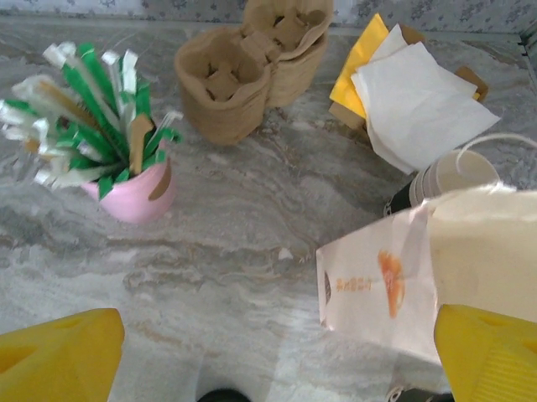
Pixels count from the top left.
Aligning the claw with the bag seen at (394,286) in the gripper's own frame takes 9.9 centimeters to the right and 11.1 centimeters down.
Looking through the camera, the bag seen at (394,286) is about 27.5 centimeters away.
